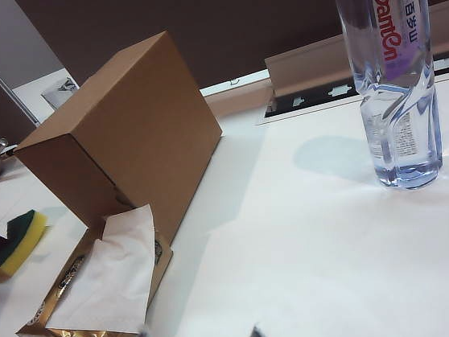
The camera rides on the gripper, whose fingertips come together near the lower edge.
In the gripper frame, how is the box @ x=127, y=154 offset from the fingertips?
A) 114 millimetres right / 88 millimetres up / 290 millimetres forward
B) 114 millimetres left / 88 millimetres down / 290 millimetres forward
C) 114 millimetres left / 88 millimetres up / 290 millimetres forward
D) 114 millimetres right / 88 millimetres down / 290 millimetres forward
B)
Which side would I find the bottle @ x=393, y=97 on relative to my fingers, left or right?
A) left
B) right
B)
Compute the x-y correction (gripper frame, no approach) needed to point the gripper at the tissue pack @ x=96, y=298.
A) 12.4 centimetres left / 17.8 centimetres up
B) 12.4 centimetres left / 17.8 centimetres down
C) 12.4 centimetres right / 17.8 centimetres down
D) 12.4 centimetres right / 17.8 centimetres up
B)
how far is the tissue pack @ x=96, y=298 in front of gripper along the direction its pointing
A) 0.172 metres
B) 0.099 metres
A)
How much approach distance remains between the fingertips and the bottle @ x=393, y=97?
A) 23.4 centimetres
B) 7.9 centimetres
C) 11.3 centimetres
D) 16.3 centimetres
A)
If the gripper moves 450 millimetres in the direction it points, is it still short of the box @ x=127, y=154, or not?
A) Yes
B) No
B)
